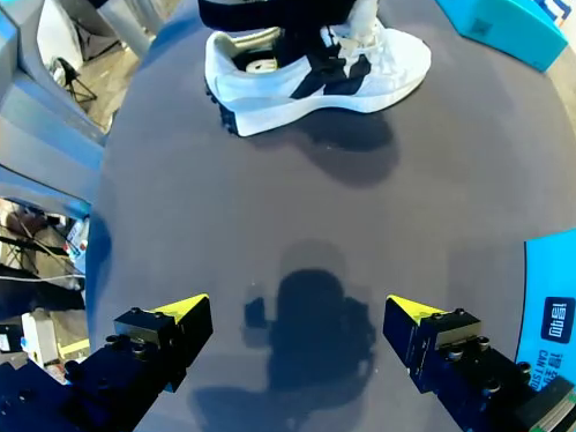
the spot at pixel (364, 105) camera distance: 26.1 centimeters
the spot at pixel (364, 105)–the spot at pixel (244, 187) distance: 17.3 centimeters
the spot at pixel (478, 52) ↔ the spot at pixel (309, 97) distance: 39.0 centimeters
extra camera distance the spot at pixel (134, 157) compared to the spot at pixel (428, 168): 5.0 centimeters
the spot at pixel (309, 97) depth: 25.0 centimeters
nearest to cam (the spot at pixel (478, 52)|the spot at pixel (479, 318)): the spot at pixel (479, 318)
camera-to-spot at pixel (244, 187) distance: 27.0 centimeters
